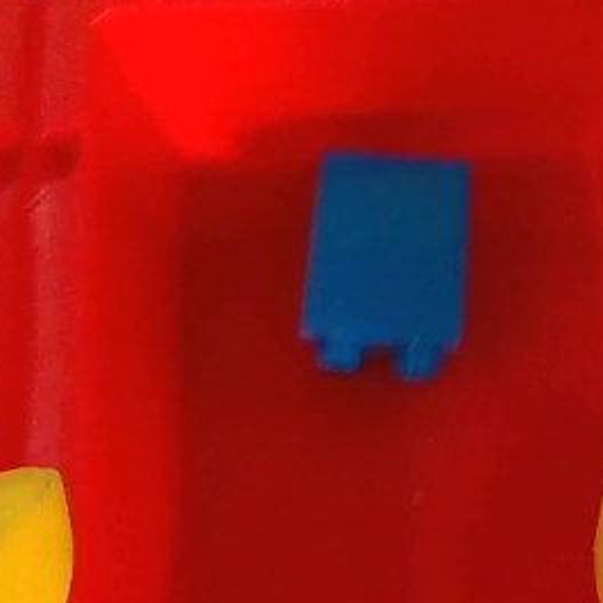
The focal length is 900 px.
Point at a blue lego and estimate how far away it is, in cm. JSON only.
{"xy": [391, 216], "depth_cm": 18.3}
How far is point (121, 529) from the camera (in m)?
0.145
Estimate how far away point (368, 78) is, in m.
0.173
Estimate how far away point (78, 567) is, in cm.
12.1
